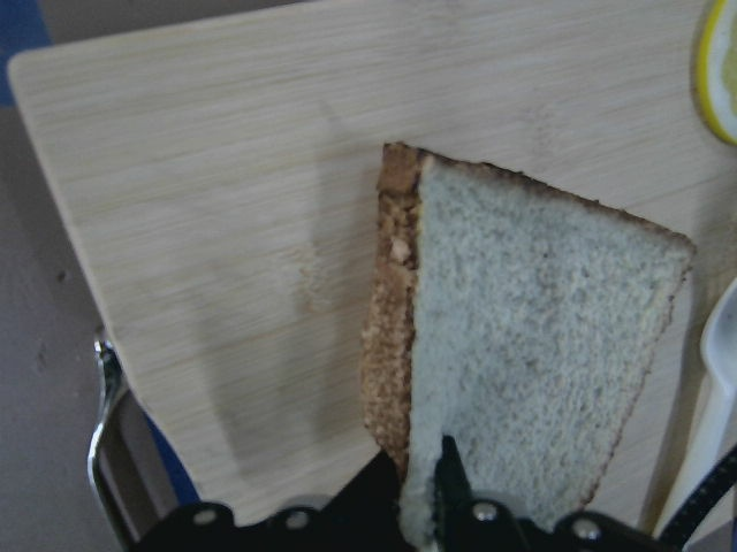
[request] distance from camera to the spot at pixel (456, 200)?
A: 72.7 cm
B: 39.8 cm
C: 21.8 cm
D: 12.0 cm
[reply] D
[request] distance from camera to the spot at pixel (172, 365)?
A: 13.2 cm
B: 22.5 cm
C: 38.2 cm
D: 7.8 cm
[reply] A
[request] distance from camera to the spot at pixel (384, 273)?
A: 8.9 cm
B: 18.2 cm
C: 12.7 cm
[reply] C
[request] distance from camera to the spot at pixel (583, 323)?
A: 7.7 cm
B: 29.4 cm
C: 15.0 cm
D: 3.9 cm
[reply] C
